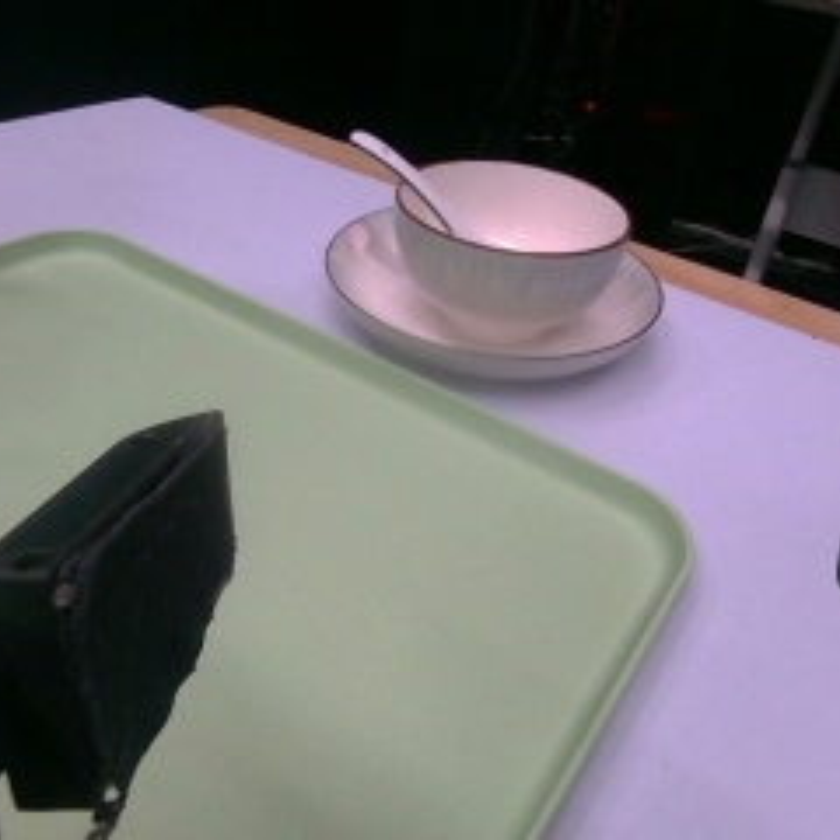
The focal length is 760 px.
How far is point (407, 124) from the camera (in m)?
2.018
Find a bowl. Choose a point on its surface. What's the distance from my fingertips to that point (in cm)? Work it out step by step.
Where the fingertips would meet: pixel (521, 463), depth ~ 11.2 cm
Bowl: pixel (509, 281), depth ~ 33.7 cm
Ahead = object depth - fingertip depth = 33.7 - 11.2 = 22.5 cm
Right of the fingertips ~ 1.3 cm
Down from the fingertips ~ -6.7 cm
Straight-line distance = sqrt(ahead**2 + right**2 + down**2) = sqrt(22.5**2 + 1.3**2 + (-6.7)**2) = 23.5 cm
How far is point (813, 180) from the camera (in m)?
1.673
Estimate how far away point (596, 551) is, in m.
0.286
